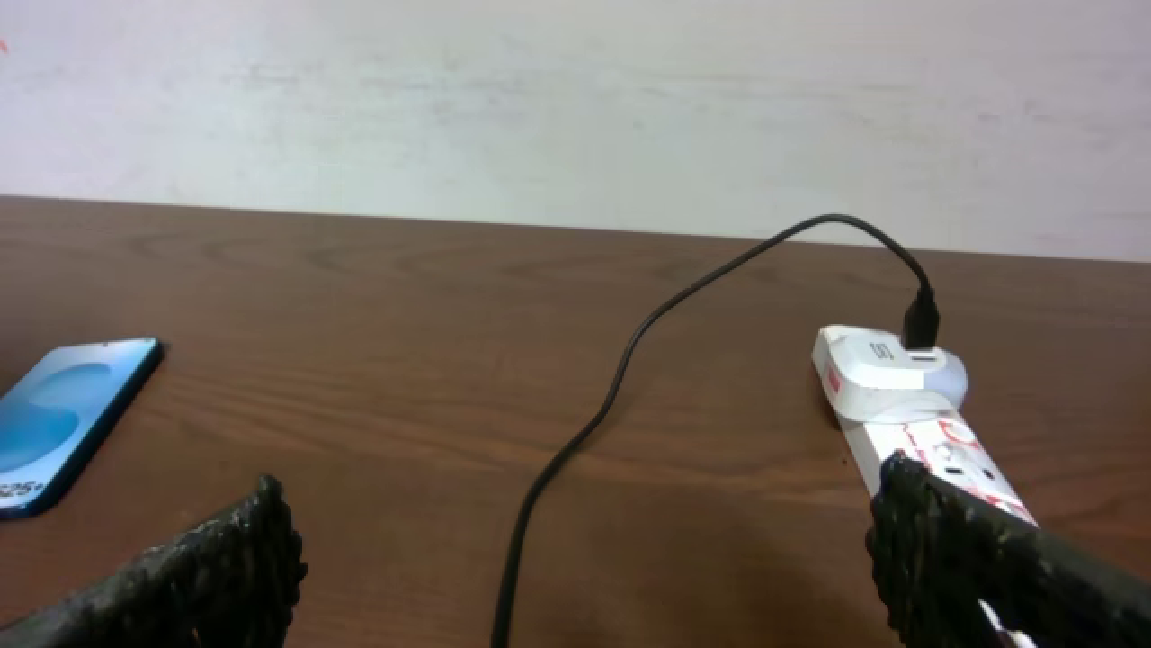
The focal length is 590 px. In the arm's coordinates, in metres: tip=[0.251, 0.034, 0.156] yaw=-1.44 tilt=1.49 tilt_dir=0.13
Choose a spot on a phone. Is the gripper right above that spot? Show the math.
Phone: at (65, 404)
Going straight down, the gripper lands: below the picture
Error right in the picture ≈ -0.315 m
Error up in the picture ≈ 0.222 m
Picture right, in the arm's axes = (cos(yaw), sin(yaw)) = (cos(-1.44), sin(-1.44)) = (0.130, -0.991)
Picture up, in the arm's axes = (-sin(yaw), cos(yaw)) = (0.991, 0.130)
Move = error right × picture right + error up × picture up = -0.315 × (0.130, -0.991) + 0.222 × (0.991, 0.130) = (0.179, 0.341) m
Goal = tip + move = (0.251, 0.034) + (0.179, 0.341) = (0.430, 0.375) m
Distance to move = √(0.179² + 0.341²) = 0.385 m
Lined up (within 0.02 m)? 0.385 ≥ 0.02, so no
